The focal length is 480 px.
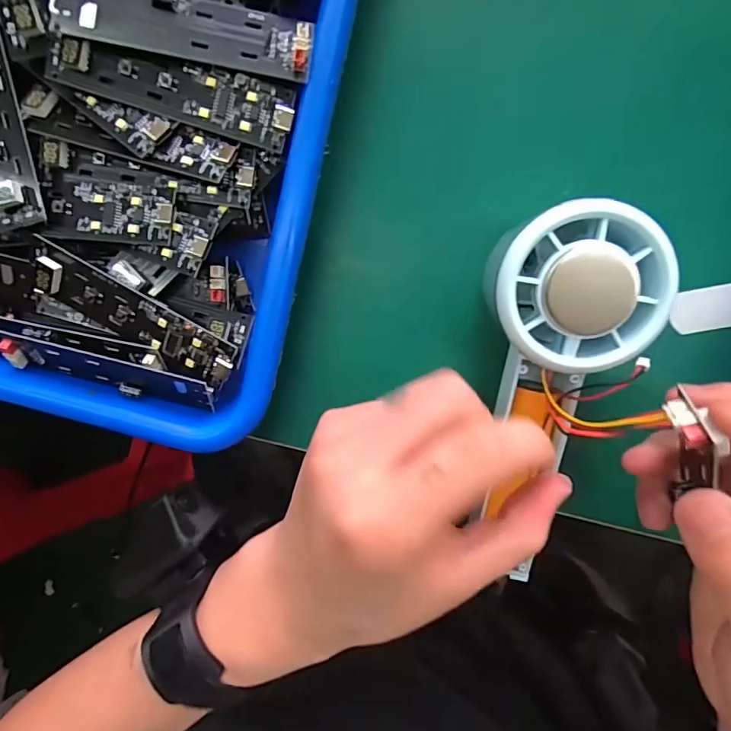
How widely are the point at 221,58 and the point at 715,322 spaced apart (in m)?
0.234

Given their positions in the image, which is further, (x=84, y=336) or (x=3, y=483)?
(x=3, y=483)

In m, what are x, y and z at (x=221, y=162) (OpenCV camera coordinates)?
(-0.056, -0.078, 0.185)

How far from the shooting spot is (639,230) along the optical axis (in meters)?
0.155

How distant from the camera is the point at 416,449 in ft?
0.490

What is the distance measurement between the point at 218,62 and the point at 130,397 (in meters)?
0.140

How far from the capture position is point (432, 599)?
0.558 feet

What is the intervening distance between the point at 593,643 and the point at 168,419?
29.2 centimetres

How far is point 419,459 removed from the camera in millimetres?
147

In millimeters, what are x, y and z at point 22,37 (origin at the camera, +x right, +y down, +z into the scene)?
(-132, -126, 184)

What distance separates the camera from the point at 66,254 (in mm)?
196

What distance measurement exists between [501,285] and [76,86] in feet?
0.584

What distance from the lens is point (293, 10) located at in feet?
0.599

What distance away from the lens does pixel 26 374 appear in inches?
8.43

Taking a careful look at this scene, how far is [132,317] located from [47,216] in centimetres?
5.3

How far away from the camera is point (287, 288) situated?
0.197m

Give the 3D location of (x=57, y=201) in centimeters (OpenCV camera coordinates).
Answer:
(-12.5, -6.7, 19.5)

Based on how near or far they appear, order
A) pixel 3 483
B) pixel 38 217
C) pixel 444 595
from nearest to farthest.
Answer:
pixel 444 595
pixel 38 217
pixel 3 483

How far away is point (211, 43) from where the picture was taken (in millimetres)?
179

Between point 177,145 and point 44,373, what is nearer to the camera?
point 177,145

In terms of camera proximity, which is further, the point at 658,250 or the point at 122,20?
the point at 122,20

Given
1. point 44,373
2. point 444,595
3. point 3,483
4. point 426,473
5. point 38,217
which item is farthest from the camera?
point 3,483

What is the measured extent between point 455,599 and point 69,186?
0.725ft
